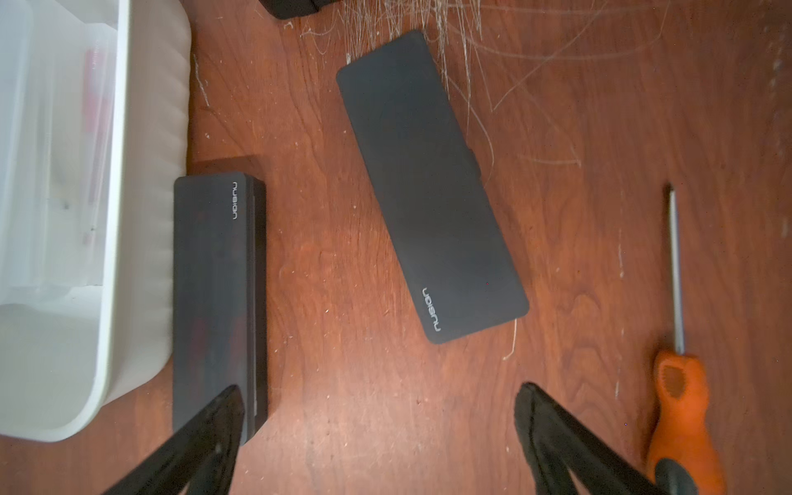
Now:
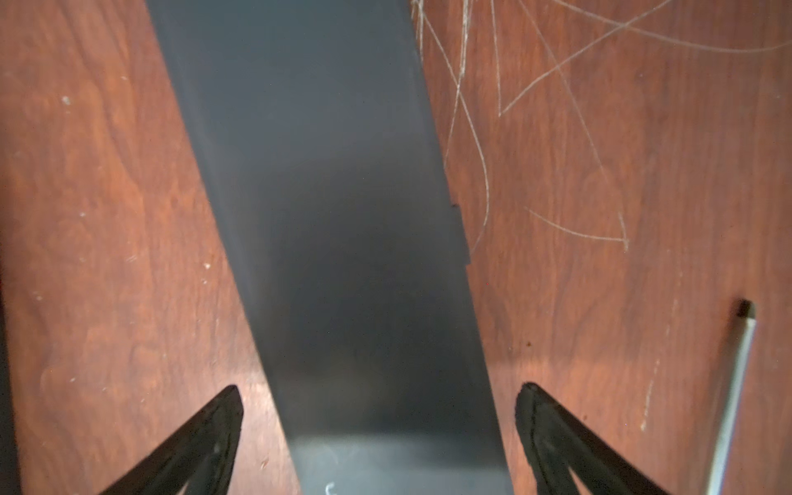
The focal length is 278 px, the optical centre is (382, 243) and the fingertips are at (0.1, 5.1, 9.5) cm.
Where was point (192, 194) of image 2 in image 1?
[348, 174]
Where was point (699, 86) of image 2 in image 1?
[602, 75]
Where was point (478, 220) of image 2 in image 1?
[488, 164]
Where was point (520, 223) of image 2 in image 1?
[513, 162]
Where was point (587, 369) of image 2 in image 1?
[572, 240]
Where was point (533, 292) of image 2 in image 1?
[527, 198]
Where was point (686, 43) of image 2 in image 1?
[588, 56]
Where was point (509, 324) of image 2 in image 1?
[516, 217]
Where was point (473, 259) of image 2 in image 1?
[489, 184]
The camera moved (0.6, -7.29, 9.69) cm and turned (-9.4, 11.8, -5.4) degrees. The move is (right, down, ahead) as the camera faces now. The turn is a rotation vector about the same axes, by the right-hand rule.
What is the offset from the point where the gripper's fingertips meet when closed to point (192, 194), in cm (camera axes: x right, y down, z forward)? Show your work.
Same point in image 1: (348, 174)
Lens distortion: small
Without the rotation = (348, 174) rotated by (9.4, -11.8, 5.4) degrees = (293, 112)
Disparity in x = 293 − 192 = 101 px
Pixels from centre = 293 − 382 = -89 px
Depth = (focal length × move right − pixels from centre × move ahead) ÷ disparity = (278 × 0.6 − (-89) × 9.69) ÷ 101 = (166.8 − (-862.41)) ÷ 101 = 1029.21 ÷ 101 = 10.2 cm
Right of the camera = (x − centre x) × depth ÷ focal length = (192 − 382) × 10.2 ÷ 278 = -7.0 cm
Down from the camera = (y − centre y) × depth ÷ focal length = (194 − 243) × 10.2 ÷ 278 = -1.8 cm
From the fingertips = (right, down, depth) − fingertips = (-7.0, -1.8, 10.2) − (0.1, 5.1, 9.5) = (-7.1, -6.9, 0.7) cm
Between the fingers? no
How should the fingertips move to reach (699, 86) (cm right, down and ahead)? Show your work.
Same point in image 1: (602, 75)
Lens distortion: small
Without the rotation = (602, 75) rotated by (9.4, -11.8, 5.4) degrees = (554, 55)
Disparity in x = 554 − 699 = -145 px
Pixels from centre = 554 − 382 = 172 px
Depth = (focal length × move right − pixels from centre × move ahead) ÷ disparity = (278 × 0.6 − 172 × 9.69) ÷ (-145) = (166.8 − 1666.68) ÷ (-145) = -1499.88 ÷ (-145) = 10.3 cm
Right of the camera ≈ 11.8 cm
Down from the camera ≈ -5.4 cm
From the fingertips = (right, down, depth) − fingertips = (11.8, -5.4, 10.3) − (0.1, 5.1, 9.5) = (11.7, -10.5, 0.8) cm
Between the fingers? no
